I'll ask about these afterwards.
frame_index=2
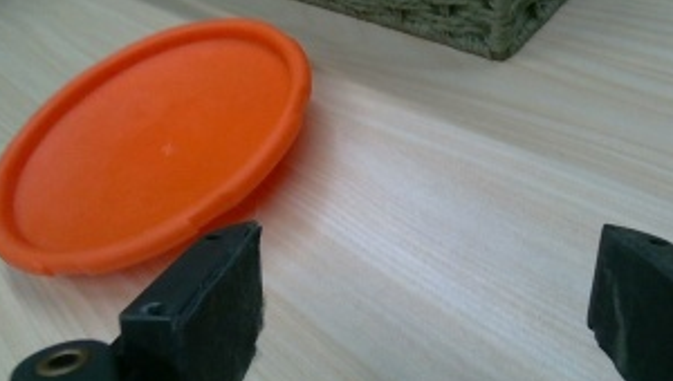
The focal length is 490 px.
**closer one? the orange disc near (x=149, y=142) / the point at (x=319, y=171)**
The point at (x=319, y=171).

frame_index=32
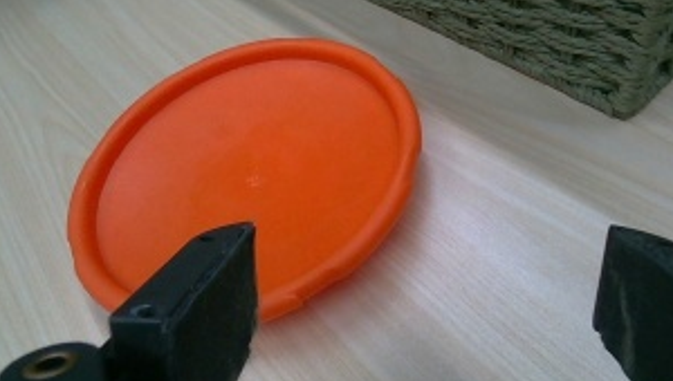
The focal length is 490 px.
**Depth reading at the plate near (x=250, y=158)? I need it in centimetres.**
22.6 centimeters.

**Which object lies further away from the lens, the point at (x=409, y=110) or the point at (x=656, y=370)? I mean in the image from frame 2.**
The point at (x=409, y=110).

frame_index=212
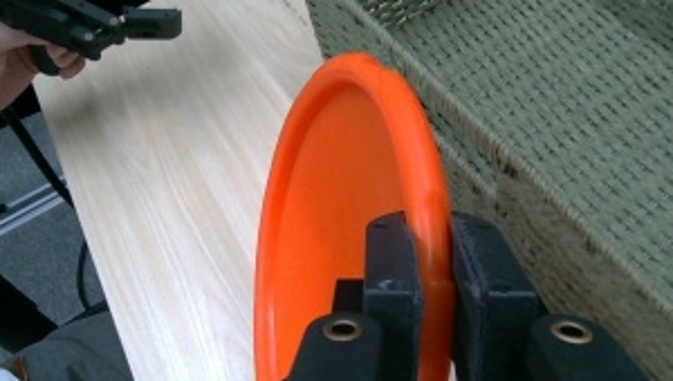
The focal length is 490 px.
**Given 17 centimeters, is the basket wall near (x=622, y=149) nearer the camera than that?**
No.

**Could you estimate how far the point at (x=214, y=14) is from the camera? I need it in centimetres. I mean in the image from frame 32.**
32.2 centimeters.

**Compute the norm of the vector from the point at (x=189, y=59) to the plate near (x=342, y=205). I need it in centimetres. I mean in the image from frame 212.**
36.0 centimeters.

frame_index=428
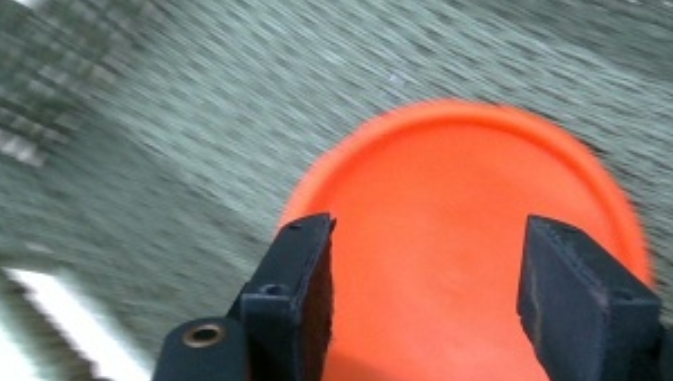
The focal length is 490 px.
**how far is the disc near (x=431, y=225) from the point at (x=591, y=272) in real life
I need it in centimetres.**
13.7 centimeters.

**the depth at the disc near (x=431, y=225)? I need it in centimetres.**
21.1 centimeters.

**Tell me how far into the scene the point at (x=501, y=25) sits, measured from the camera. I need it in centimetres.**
25.4 centimeters.

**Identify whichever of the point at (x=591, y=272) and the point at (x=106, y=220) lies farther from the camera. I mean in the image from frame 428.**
The point at (x=106, y=220).

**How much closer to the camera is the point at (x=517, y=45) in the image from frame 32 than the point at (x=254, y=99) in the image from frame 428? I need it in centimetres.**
8.9 centimeters.

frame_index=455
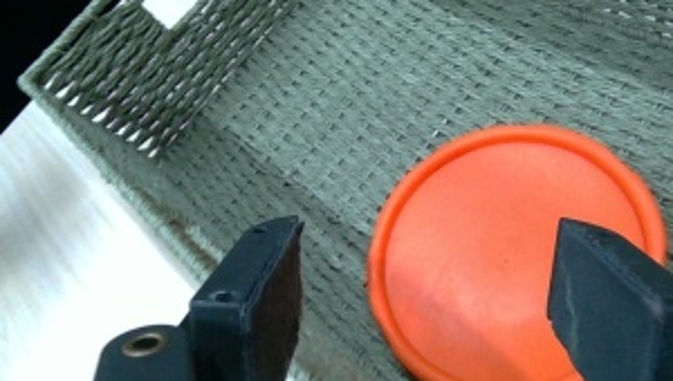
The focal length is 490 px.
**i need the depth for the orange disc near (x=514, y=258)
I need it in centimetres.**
24.0 centimeters.

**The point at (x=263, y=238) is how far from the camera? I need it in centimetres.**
9.3 centimeters.

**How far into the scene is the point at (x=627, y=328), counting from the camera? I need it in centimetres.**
7.2 centimeters.

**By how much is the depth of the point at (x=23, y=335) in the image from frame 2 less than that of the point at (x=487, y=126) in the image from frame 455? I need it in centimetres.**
10.8 centimeters.

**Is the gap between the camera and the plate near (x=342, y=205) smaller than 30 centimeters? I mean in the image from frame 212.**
Yes.

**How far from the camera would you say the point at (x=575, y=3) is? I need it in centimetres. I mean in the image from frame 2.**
23.2 centimeters.

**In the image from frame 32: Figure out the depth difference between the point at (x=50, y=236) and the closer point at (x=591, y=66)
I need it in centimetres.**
5.1 centimeters.

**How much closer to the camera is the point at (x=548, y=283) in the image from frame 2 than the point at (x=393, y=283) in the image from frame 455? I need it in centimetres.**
11.2 centimeters.

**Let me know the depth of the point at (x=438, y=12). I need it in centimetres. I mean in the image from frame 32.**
24.0 centimeters.

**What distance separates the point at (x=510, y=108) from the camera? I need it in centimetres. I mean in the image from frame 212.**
38.3 centimeters.

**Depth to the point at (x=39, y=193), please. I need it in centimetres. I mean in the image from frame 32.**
25.9 centimeters.

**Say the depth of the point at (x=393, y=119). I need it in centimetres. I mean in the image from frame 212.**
13.0 centimeters.

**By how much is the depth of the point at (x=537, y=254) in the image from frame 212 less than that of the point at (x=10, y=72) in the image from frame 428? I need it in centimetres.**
4.8 centimeters.

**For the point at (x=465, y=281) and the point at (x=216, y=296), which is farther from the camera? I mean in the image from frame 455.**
The point at (x=465, y=281).

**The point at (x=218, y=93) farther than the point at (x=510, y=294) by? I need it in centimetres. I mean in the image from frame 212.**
40.2 centimeters.

